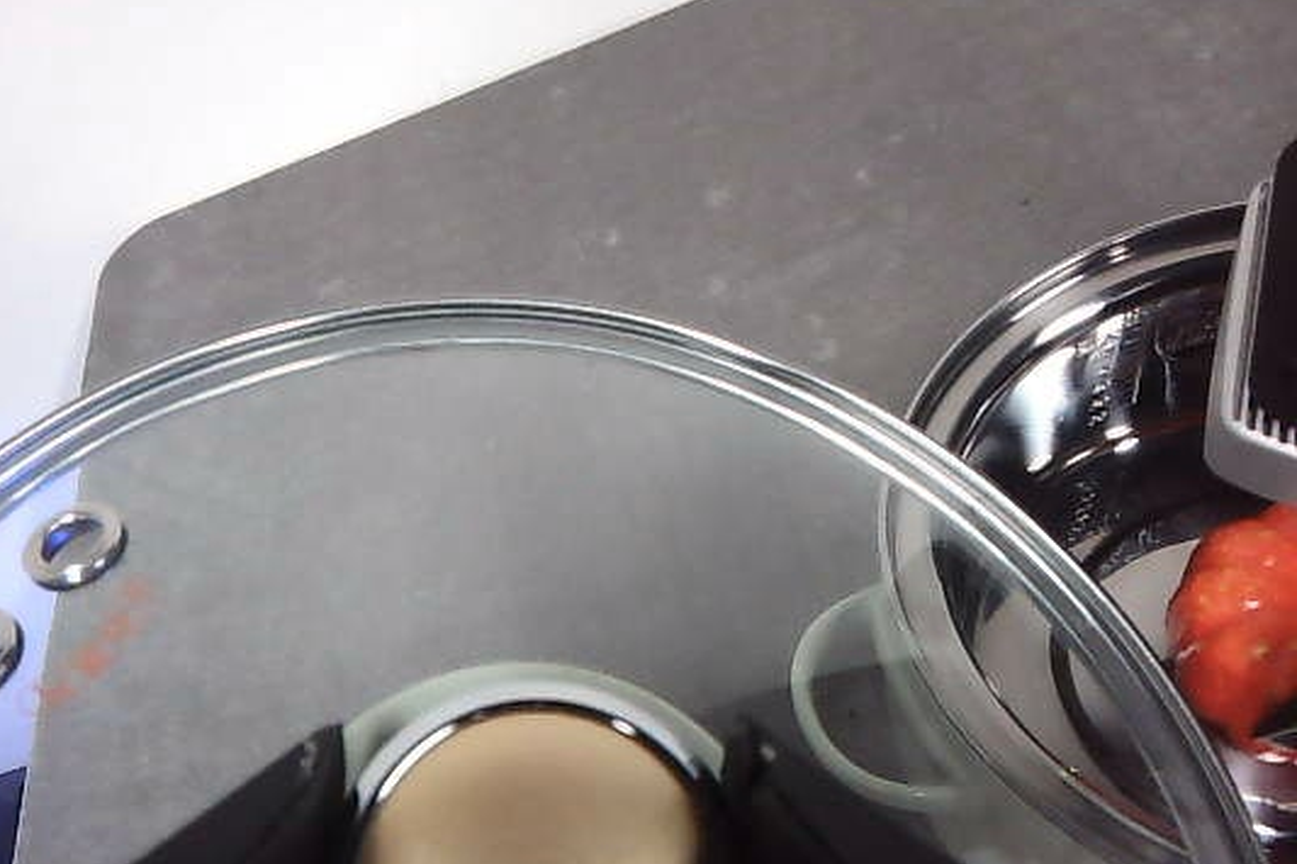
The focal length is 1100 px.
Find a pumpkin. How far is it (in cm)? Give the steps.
Location: (1244, 621)
Endpoints: (1231, 524), (1231, 743)
Span in pixels = 743 - 524 = 219 px
Actual span ≈ 7.1 cm
Distance = focal length · actual span / span in pixels = 1100 · 7.1 / 219 = 35.7 cm
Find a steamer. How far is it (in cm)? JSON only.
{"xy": [1067, 475], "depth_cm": 40.3}
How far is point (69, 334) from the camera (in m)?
0.925
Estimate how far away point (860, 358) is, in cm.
56.6
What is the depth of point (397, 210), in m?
0.772
